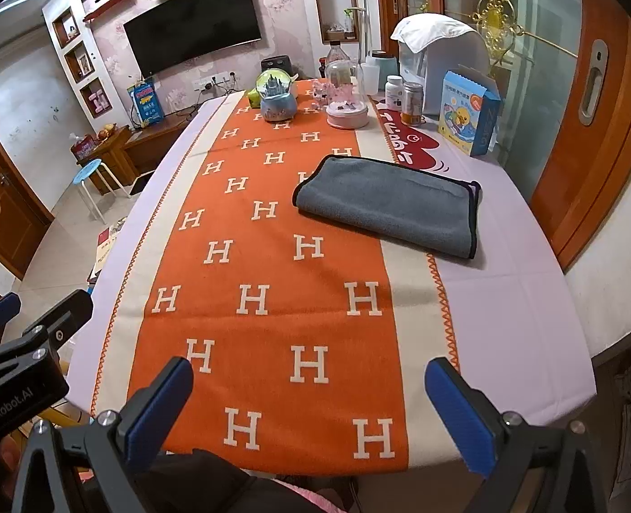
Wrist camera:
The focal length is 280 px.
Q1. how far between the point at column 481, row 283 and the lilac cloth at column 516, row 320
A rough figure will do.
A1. about 3 inches

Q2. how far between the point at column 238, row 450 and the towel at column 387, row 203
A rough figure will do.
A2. about 17 inches

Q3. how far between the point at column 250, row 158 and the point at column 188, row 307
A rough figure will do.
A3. about 15 inches

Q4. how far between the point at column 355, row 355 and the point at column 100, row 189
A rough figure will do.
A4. about 118 inches

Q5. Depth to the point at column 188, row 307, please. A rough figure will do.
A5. about 15 inches

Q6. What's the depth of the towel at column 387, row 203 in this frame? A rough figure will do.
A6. about 17 inches

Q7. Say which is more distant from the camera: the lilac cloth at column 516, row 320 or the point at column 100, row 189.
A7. the point at column 100, row 189

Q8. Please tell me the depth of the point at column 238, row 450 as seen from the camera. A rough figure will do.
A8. about 10 inches

